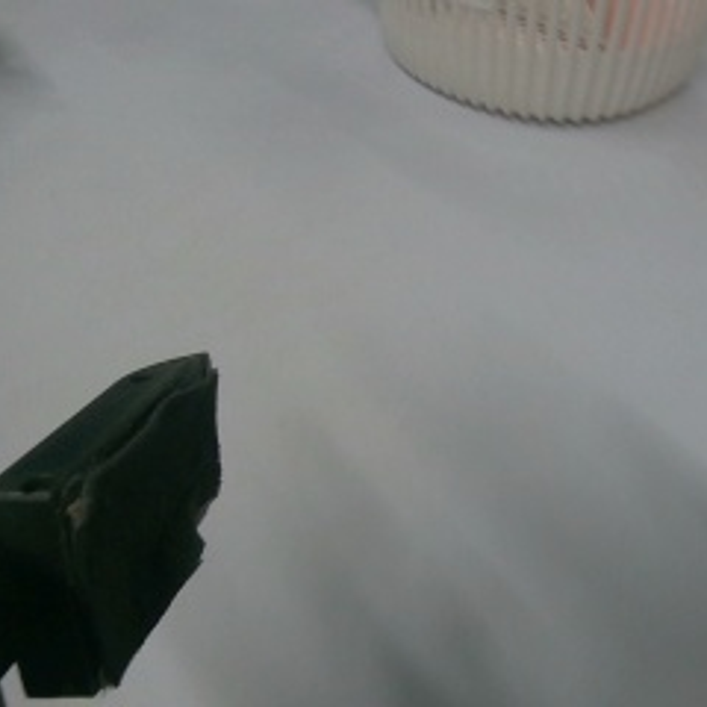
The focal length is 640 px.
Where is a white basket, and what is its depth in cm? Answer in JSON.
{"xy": [546, 60], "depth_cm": 24.2}
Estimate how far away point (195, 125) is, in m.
0.269
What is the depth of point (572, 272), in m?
0.209
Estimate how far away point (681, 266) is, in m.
0.210
